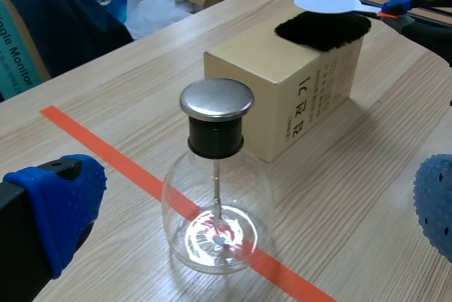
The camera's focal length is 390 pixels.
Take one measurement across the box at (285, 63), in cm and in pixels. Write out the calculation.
Real size ≈ 13.2 cm
Opposite edges: (262, 22), (319, 120)
Size in pixels = √((319 - 262)² + (120 - 22)²) = 113 px
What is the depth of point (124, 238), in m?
0.363
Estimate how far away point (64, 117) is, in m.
0.503
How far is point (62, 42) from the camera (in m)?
0.611
